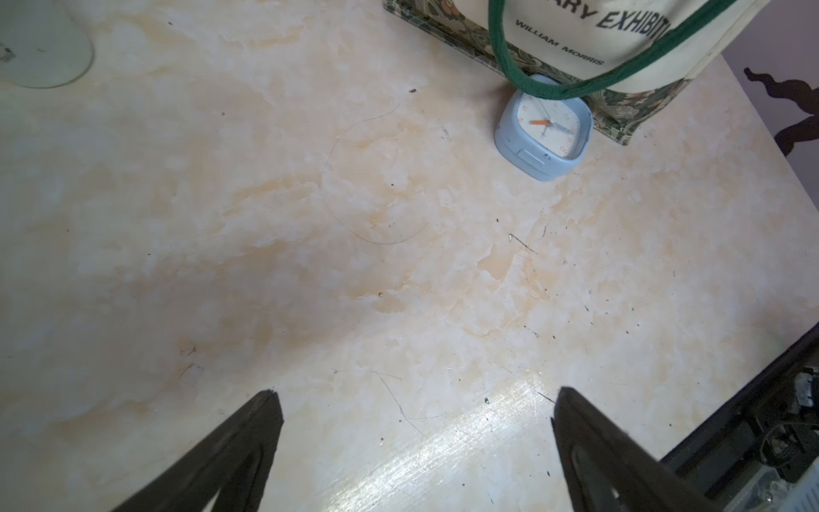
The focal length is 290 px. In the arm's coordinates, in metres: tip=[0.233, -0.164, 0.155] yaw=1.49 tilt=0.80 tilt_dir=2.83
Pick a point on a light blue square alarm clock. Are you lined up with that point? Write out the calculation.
Light blue square alarm clock: pixel (544, 129)
Spot straight below the gripper: (372, 369)
Offset right in the picture ≈ 0.168 m
Offset up in the picture ≈ 0.218 m
Picture right, in the arm's axes = (cos(yaw), sin(yaw)) = (cos(1.49), sin(1.49)) = (0.081, 0.997)
Picture up, in the arm's axes = (-sin(yaw), cos(yaw)) = (-0.997, 0.081)
Move = offset right × picture right + offset up × picture up = 0.168 × (0.081, 0.997) + 0.218 × (-0.997, 0.081) = (-0.204, 0.185) m
Target = tip + move = (0.233, -0.164) + (-0.204, 0.185) = (0.029, 0.021) m
Length of the move = √((-0.204)² + 0.185²) = 0.275 m
Lined up (within 0.02 m)? 0.275 ≥ 0.02, so no
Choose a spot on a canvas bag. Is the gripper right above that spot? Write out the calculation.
Canvas bag: pixel (570, 39)
Spot straight below the gripper: (372, 369)
Offset right in the picture ≈ 0.148 m
Offset up in the picture ≈ 0.249 m
Picture right, in the arm's axes = (cos(yaw), sin(yaw)) = (cos(1.49), sin(1.49)) = (0.081, 0.997)
Picture up, in the arm's axes = (-sin(yaw), cos(yaw)) = (-0.997, 0.081)
Move = offset right × picture right + offset up × picture up = 0.148 × (0.081, 0.997) + 0.249 × (-0.997, 0.081) = (-0.236, 0.168) m
Target = tip + move = (0.233, -0.164) + (-0.236, 0.168) = (-0.003, 0.004) m
Length of the move = √((-0.236)² + 0.168²) = 0.290 m
Lined up (within 0.02 m)? 0.290 ≥ 0.02, so no
